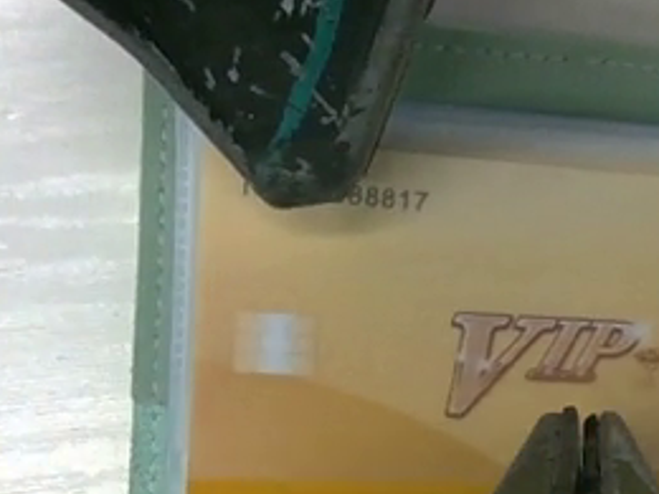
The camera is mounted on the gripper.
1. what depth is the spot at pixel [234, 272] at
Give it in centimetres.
15.5 centimetres.
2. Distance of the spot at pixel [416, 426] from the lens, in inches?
6.1 inches.
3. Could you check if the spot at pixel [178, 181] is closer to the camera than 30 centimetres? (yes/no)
Yes.
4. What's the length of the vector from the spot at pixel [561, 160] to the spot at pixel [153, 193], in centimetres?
5.7 centimetres.
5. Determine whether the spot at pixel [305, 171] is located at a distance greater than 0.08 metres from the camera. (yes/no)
Yes.
